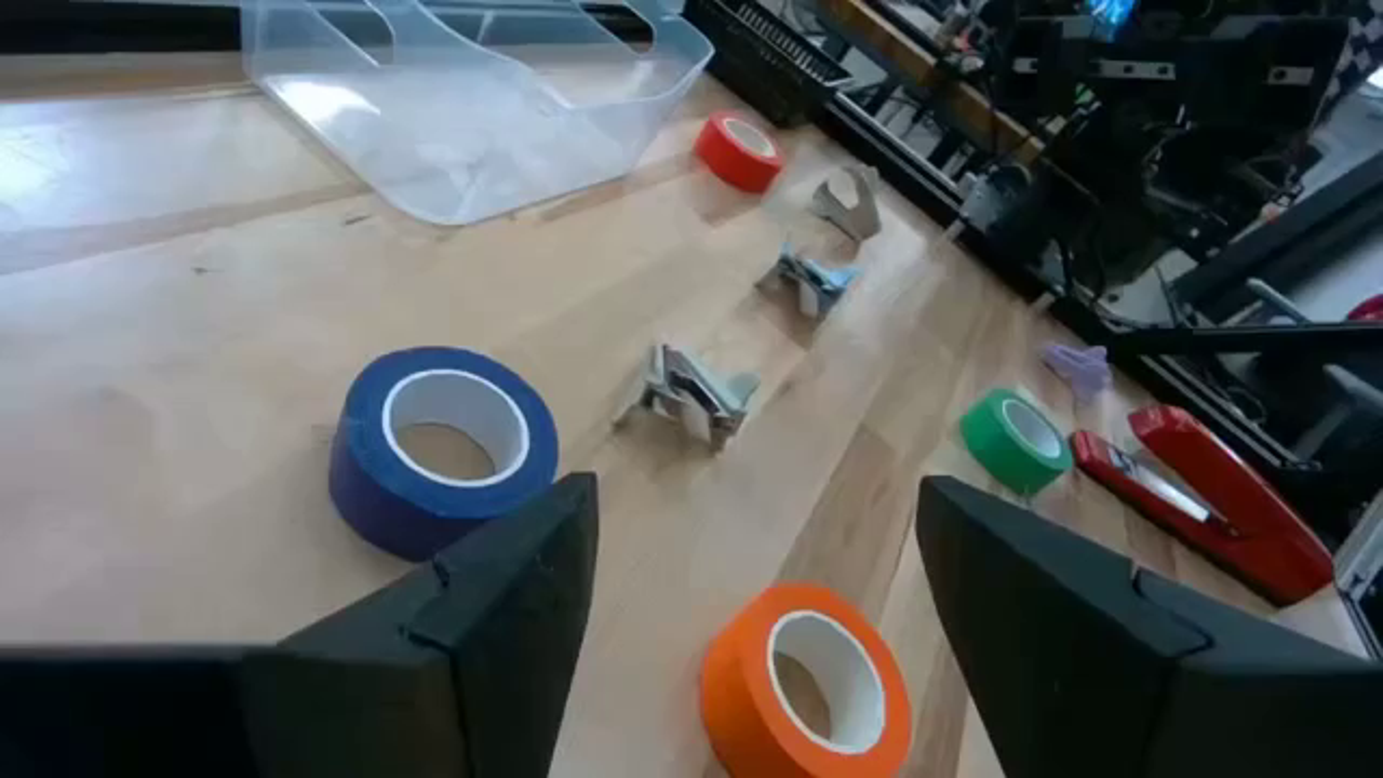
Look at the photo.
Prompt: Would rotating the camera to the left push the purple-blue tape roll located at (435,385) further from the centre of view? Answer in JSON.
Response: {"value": "no"}

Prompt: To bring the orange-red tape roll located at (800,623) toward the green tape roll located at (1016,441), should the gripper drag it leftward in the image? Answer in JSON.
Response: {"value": "no"}

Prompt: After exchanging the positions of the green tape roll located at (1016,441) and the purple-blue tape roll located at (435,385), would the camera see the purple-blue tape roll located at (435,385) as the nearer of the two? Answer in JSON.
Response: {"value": "no"}

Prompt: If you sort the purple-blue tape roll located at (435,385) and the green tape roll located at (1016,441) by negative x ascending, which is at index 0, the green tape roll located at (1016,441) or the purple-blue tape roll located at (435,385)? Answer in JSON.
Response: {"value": "the green tape roll"}

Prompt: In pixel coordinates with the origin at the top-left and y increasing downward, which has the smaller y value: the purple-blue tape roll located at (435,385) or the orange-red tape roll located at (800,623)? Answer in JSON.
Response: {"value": "the purple-blue tape roll"}

